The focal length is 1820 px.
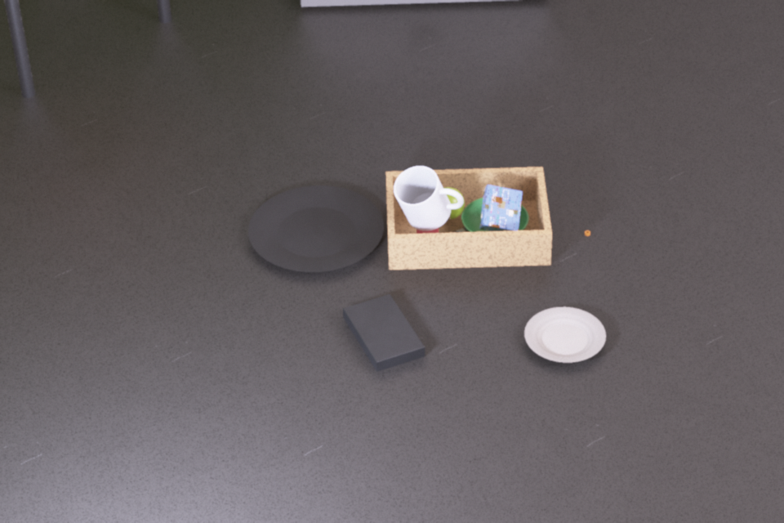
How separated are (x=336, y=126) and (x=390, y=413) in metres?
0.827

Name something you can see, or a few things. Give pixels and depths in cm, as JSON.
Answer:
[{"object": "plate", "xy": [565, 334], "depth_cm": 323.2}]

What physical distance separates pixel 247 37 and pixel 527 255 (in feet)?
3.135

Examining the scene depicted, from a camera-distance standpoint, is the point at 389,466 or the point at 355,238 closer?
the point at 389,466

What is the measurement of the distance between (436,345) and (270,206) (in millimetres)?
493

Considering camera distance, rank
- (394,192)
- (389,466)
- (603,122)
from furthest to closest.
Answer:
(603,122), (394,192), (389,466)

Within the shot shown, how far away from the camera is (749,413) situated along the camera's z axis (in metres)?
3.082

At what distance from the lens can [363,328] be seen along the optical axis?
322.4cm

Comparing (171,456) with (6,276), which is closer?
(171,456)

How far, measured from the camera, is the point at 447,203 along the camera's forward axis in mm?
3372

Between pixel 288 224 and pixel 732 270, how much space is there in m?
0.838

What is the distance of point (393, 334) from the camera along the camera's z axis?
321.2 centimetres

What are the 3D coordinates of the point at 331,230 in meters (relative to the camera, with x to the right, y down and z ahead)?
(-0.114, -0.060, 3.465)

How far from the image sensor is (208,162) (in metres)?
3.639

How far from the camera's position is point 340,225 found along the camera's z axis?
3.475 metres

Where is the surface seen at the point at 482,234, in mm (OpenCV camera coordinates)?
(165, -49, 3335)

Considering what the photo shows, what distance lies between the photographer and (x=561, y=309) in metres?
3.266

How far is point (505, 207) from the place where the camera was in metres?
3.401
